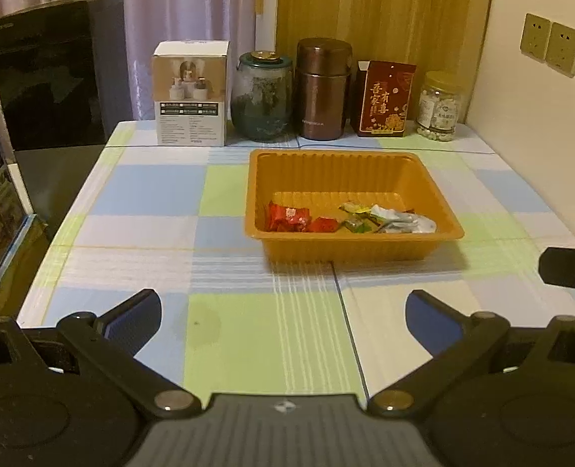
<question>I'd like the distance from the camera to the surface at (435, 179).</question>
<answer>Close to 658 millimeters.</answer>
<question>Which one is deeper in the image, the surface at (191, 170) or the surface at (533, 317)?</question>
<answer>The surface at (191, 170), I'd say.</answer>
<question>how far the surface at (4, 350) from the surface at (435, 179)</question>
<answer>Approximately 694 millimeters.</answer>
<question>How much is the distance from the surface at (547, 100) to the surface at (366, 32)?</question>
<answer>Looks like 408 millimeters.</answer>
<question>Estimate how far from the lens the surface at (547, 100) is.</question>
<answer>Estimated at 577 millimeters.</answer>
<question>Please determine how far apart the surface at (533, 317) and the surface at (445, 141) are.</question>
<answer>Somewhere around 494 millimeters.</answer>
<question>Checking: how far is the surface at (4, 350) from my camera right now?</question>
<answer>73 millimeters or so.</answer>
